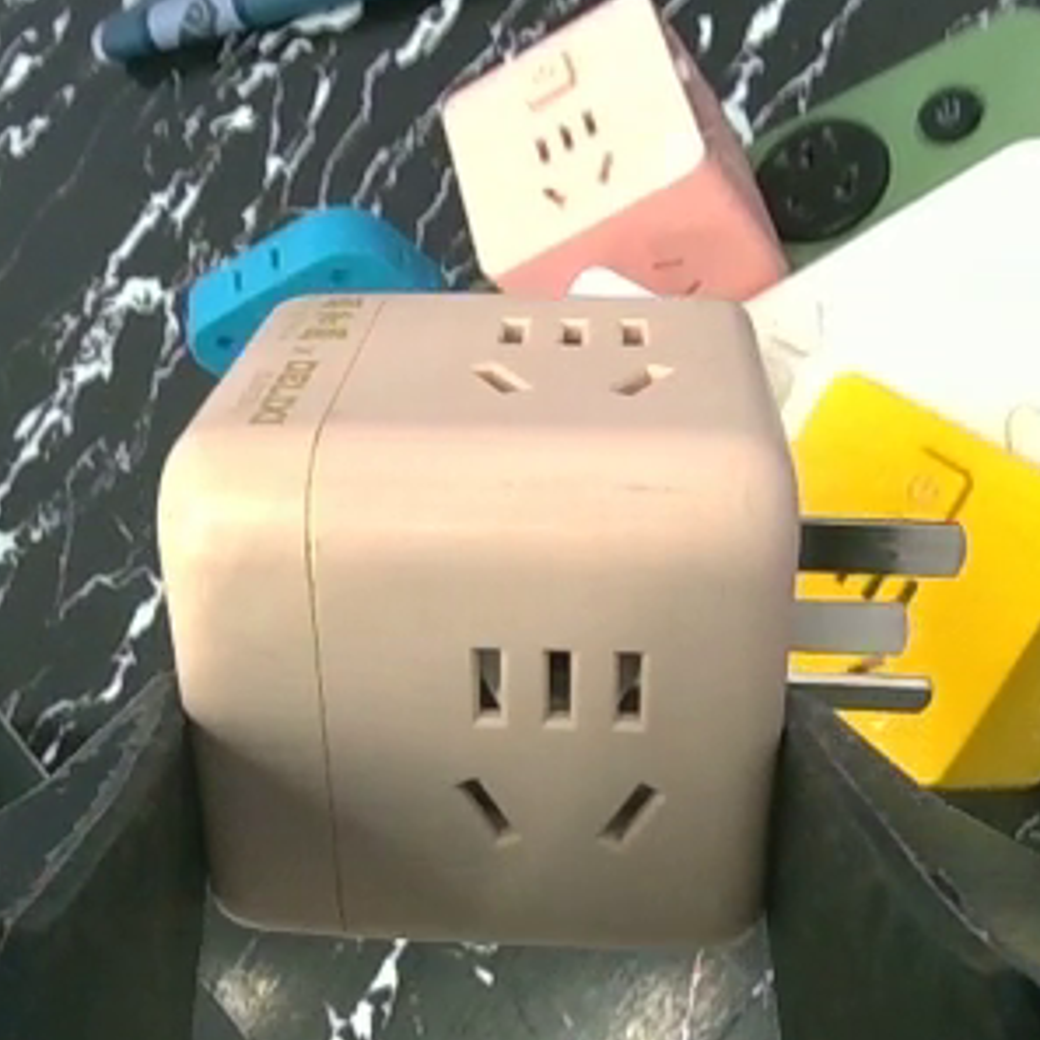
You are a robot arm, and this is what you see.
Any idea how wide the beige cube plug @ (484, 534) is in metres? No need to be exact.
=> 0.05 meters.
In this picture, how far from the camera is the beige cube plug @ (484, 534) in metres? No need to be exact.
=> 0.12 meters.
